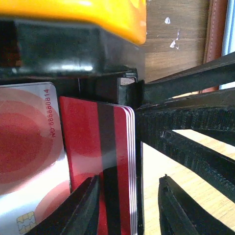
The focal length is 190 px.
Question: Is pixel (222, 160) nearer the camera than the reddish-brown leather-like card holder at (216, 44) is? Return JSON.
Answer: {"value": true}

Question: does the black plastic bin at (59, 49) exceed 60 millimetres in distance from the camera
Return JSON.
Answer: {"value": false}

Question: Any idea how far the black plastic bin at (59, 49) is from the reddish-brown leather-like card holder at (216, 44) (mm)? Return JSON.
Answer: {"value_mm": 147}

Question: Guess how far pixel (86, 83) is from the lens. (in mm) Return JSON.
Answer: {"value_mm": 102}

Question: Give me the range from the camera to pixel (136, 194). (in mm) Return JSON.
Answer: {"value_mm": 89}

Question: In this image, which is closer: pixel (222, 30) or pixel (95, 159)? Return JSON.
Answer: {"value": "pixel (95, 159)"}

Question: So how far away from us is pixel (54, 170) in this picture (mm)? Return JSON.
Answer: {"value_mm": 112}

